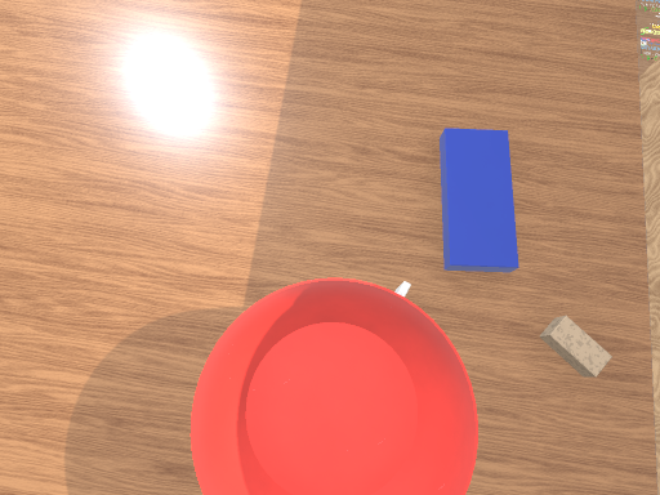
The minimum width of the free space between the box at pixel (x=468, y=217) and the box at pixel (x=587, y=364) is 6.8 centimetres.
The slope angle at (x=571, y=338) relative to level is 0 degrees.
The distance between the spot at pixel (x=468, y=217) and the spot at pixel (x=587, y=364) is 19.3 centimetres.
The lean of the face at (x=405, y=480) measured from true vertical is 31 degrees.
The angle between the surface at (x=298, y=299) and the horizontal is 77 degrees.
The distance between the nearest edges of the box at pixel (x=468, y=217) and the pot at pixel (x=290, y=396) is 8.5 centimetres.
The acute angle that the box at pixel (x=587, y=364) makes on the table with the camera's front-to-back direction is 50 degrees.
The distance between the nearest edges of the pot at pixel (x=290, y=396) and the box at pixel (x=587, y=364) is 12.7 centimetres.
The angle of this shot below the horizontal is 75 degrees.
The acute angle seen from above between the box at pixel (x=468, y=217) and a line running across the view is 88 degrees.
